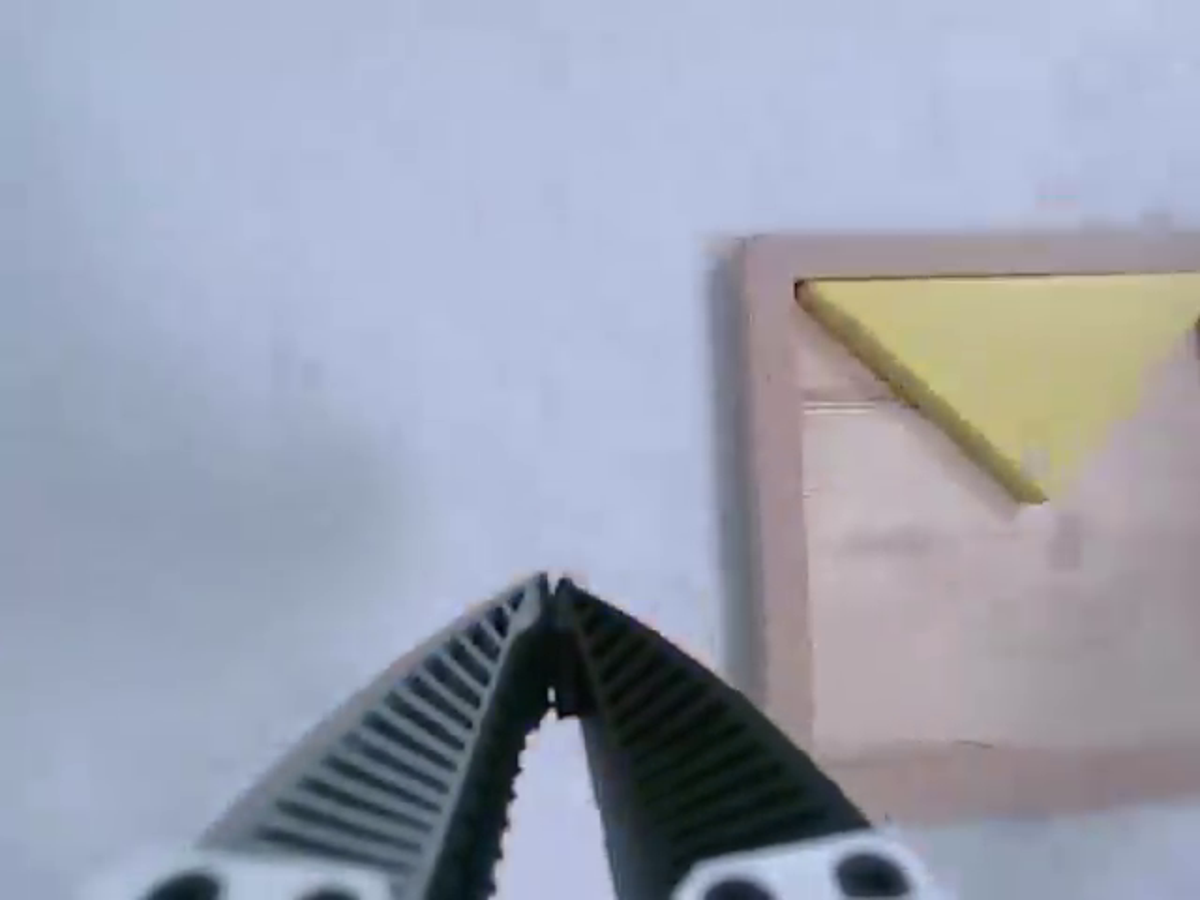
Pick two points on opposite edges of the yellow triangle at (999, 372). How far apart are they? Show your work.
Real span ~ 4.1 cm
Endpoints: (998, 277), (1001, 483)
Span in the image = sqrt((1001 - 998)**2 + (483 - 277)**2) = 206 px
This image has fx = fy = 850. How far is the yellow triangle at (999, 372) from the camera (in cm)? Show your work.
Distance = focal length * real span / span in the image = 850 * 4.1 / 206 = 16.9 cm
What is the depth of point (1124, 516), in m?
0.177
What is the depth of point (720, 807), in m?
0.087
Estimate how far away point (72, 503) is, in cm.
16.5
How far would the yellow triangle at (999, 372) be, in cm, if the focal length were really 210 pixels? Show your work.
Distance = focal length * real span / span in the image = 210 * 4.1 / 206 = 4.2 cm
